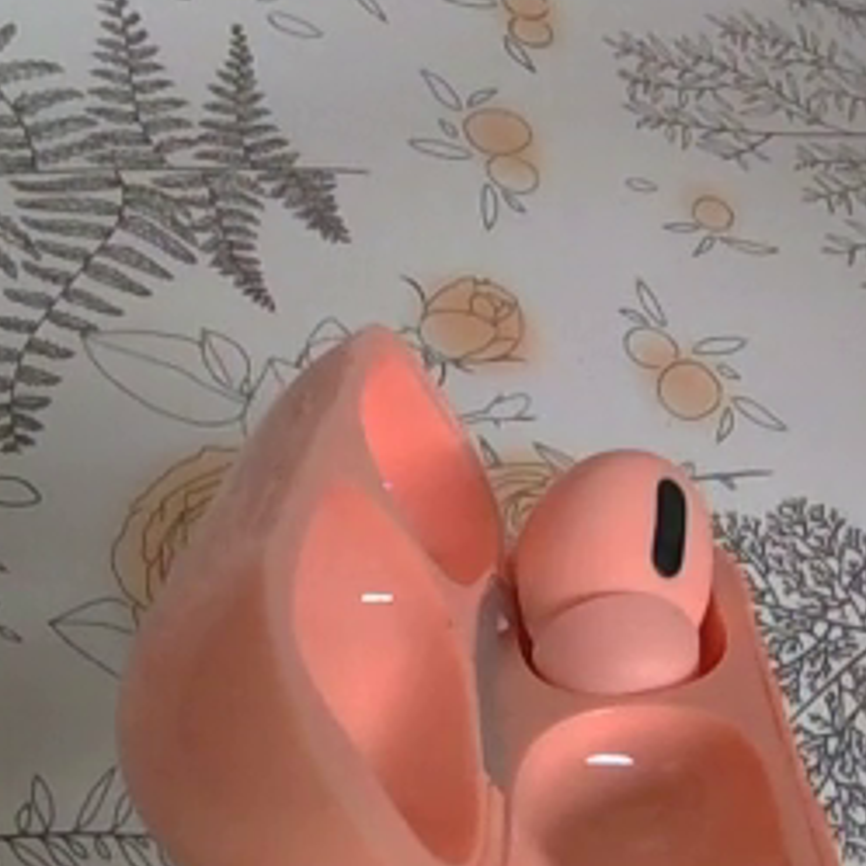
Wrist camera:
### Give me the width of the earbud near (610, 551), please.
0.014 m

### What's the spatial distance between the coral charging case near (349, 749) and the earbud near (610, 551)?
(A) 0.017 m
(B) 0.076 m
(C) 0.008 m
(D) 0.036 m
D

